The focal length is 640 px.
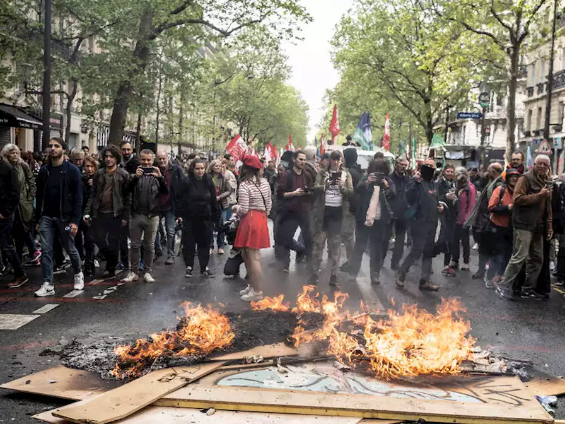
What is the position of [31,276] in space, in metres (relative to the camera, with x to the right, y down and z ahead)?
(-3.83, 0.98, 10.01)

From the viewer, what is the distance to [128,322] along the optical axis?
24.0ft

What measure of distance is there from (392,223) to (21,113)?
21710 millimetres

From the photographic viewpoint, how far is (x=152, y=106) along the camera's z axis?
863 inches

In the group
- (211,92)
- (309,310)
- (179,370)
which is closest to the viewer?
(179,370)

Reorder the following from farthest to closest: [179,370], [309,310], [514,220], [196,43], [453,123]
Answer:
1. [453,123]
2. [196,43]
3. [514,220]
4. [309,310]
5. [179,370]

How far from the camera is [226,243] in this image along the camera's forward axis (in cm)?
1434

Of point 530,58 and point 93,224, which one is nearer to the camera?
point 93,224

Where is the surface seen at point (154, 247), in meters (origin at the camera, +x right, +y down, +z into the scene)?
(-2.42, 0.66, 12.26)

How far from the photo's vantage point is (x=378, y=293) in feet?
30.4

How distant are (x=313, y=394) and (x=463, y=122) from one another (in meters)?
64.3

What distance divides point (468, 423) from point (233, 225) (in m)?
6.45

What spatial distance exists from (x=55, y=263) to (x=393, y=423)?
7714 mm

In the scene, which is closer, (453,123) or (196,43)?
(196,43)

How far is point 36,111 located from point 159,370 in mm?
26001

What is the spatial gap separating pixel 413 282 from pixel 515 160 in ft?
8.22

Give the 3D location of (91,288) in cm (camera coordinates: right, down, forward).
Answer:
(-269, 108, 919)

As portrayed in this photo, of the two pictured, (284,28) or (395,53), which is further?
(395,53)

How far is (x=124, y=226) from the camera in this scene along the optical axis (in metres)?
9.83

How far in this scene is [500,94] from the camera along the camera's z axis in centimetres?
4311

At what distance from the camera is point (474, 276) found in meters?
10.9

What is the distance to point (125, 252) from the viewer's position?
34.1ft

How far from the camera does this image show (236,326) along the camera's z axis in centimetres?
651
